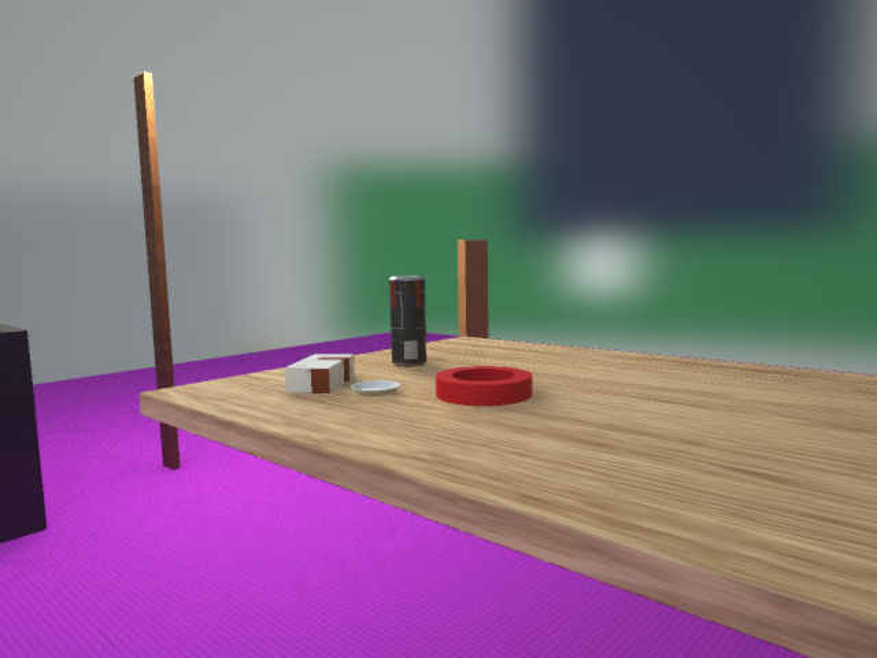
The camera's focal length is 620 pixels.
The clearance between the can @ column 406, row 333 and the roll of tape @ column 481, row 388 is 15.4 centimetres.
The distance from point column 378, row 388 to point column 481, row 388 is 15.3 centimetres.
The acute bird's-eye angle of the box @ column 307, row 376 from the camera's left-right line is 81 degrees.
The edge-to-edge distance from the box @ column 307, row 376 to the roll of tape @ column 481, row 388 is 13.0 centimetres.
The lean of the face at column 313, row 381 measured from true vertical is 0 degrees.
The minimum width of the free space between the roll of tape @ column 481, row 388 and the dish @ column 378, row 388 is 4.6 centimetres.
